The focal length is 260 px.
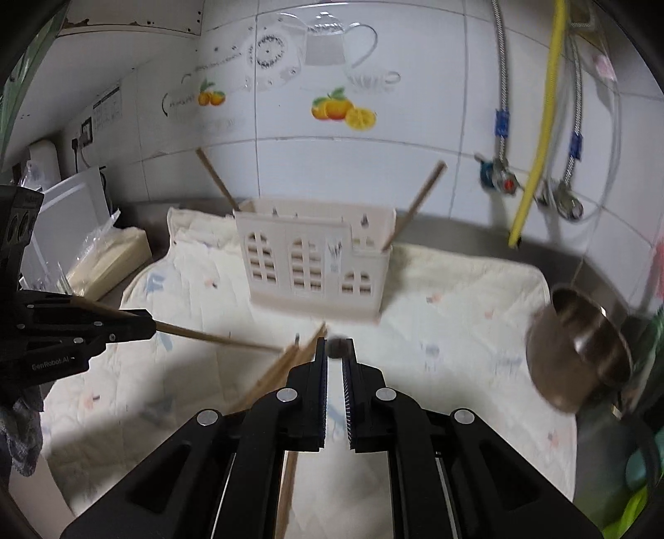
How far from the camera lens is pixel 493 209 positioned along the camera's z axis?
0.347m

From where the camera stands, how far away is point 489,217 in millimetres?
356

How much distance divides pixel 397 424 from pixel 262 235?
0.269 m

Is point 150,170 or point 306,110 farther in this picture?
point 150,170

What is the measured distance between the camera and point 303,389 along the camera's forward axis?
0.279 ft

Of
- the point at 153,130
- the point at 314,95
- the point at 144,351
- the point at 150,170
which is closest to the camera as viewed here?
the point at 144,351

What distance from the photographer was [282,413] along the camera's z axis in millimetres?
71

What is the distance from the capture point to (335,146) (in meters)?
0.358

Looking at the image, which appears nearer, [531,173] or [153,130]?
[531,173]

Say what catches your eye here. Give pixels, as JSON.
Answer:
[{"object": "metal pot", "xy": [581, 353]}]

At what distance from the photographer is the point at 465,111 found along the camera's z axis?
274mm

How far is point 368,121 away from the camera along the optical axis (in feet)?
1.060

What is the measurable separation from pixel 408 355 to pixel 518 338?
0.622 feet

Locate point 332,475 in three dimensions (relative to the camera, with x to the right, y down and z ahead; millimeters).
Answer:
(1, 171, 179)

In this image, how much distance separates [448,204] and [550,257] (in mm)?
222

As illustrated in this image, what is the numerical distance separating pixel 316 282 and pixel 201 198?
32.2cm

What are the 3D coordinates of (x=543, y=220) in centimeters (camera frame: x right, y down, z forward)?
(37.1, -10.8, 32.3)

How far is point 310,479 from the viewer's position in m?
0.175
